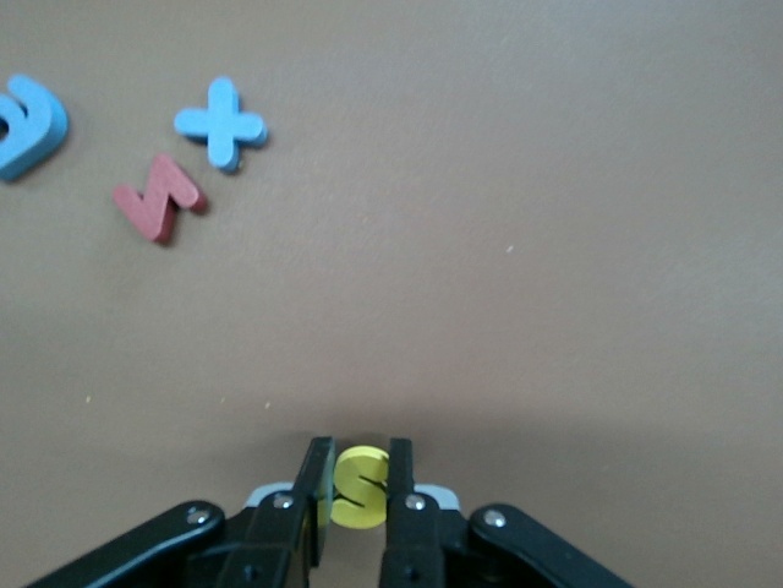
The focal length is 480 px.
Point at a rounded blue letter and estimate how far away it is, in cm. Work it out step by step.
Pixel: (28, 126)
Edges: (34, 80), (34, 165)
Size in pixels = 165 - 80 = 85 px
True size ~ 2.9 cm
Distance = focal length * true size / size in pixels = 480 * 2.9 / 85 = 16.4 cm
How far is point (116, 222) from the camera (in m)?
0.169
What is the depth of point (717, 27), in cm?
17.4
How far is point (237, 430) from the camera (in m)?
0.166
